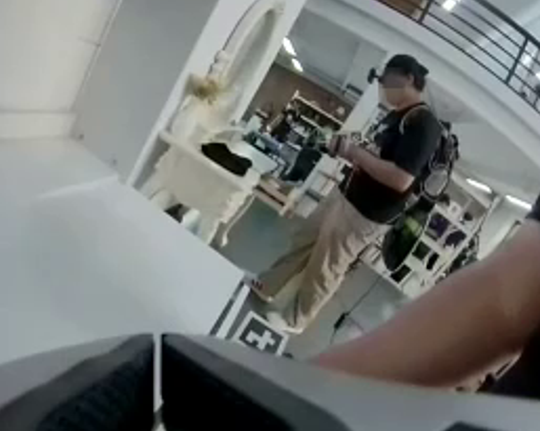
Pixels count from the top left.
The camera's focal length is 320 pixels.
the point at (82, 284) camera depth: 40.9 centimeters
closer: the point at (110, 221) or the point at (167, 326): The point at (167, 326)
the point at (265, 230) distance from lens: 335.3 centimeters
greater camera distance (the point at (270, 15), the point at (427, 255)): The point at (427, 255)
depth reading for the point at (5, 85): 44.6 centimeters
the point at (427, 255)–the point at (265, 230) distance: 311.0 centimeters
